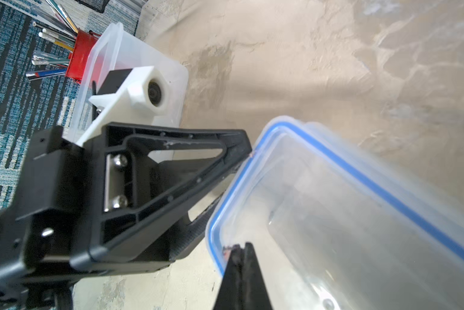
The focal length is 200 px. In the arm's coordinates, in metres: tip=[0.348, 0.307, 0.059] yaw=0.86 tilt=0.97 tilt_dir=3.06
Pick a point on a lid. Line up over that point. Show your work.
Lid: at (369, 254)
Spot straight below the gripper: (302, 241)
Error right in the picture ≈ 0.041 m
Error up in the picture ≈ -0.002 m
Picture right, in the arm's axes = (cos(yaw), sin(yaw)) = (cos(0.86), sin(0.86)) = (0.652, 0.758)
Picture up, in the arm's axes = (-sin(yaw), cos(yaw)) = (-0.758, 0.652)
Move = error right × picture right + error up × picture up = 0.041 × (0.652, 0.758) + (-0.002) × (-0.758, 0.652) = (0.028, 0.030) m
Goal = tip + move = (0.348, 0.307) + (0.028, 0.030) = (0.376, 0.337) m
Distance to move = √(0.028² + 0.030²) = 0.041 m
Lined up already (within 0.02 m)? 0.041 ≥ 0.02, so no
